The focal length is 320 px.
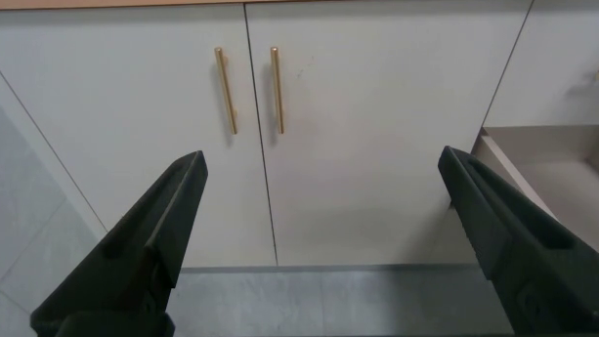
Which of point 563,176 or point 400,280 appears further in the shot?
point 400,280

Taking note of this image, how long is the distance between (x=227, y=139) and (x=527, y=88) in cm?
51.8

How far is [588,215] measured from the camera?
2.074 feet

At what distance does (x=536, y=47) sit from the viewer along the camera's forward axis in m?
0.481

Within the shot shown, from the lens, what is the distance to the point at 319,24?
1.477ft

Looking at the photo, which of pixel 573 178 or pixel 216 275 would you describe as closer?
pixel 573 178

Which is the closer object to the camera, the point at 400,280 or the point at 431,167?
the point at 431,167

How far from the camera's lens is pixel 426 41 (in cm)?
46.9

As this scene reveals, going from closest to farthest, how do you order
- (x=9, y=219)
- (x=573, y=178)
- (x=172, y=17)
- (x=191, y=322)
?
(x=172, y=17)
(x=9, y=219)
(x=573, y=178)
(x=191, y=322)

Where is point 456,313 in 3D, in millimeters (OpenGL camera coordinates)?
(428, -394, -851)

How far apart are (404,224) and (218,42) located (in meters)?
0.557

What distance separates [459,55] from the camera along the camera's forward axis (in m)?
0.484

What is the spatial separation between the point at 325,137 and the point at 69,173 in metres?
0.505

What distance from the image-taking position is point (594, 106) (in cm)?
55.3

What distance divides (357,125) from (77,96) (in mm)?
466

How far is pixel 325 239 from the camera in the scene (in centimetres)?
77.3

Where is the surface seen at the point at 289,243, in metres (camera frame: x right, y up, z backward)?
(-0.024, -0.185, -0.780)

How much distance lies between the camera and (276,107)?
0.528m

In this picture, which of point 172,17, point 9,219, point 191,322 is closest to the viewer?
point 172,17

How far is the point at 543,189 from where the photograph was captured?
684 millimetres

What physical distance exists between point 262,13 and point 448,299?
86.6cm

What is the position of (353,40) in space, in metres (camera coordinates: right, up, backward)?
(0.078, 0.187, -0.466)

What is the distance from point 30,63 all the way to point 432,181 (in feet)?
2.384
